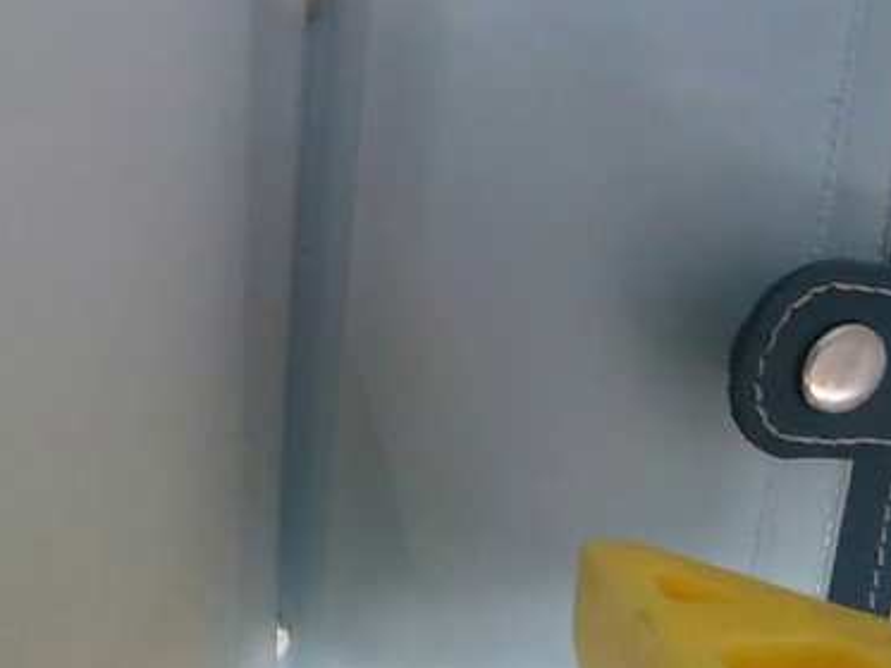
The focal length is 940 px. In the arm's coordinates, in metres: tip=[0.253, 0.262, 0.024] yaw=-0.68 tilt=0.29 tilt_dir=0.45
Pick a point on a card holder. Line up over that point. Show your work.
Card holder: pixel (273, 306)
Spot straight below the gripper: (370, 529)
Offset right in the image ≈ -0.010 m
Offset up in the image ≈ 0.025 m
Image right, in the arm's axes = (cos(yaw), sin(yaw)) = (cos(-0.68), sin(-0.68)) = (0.778, -0.629)
Image up, in the arm's axes = (-sin(yaw), cos(yaw)) = (0.629, 0.778)
Move = offset right · image right + offset up · image up = -0.010 · (0.778, -0.629) + 0.025 · (0.629, 0.778) = (0.008, 0.026) m
Goal = tip + move = (0.253, 0.262) + (0.008, 0.026) = (0.261, 0.288) m
Length of the move = √(0.008² + 0.026²) = 0.027 m
Already lined up (within 0.02 m)? 0.027 ≥ 0.02, so no
